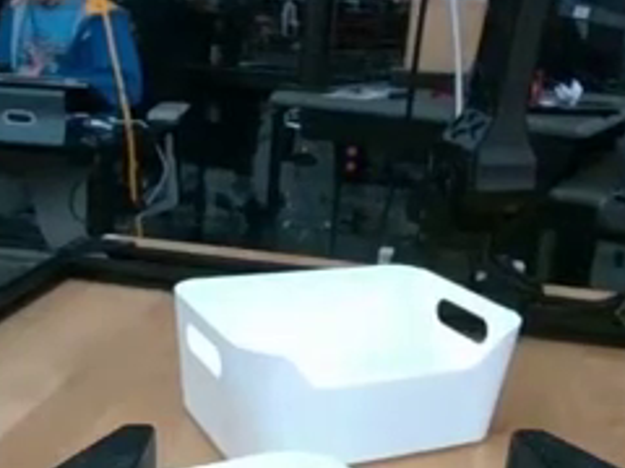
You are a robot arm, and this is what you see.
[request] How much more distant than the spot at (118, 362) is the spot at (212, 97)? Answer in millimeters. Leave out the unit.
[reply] 2386
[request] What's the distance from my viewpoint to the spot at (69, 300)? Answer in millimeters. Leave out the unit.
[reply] 751
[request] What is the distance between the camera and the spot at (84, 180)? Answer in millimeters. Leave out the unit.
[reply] 2241
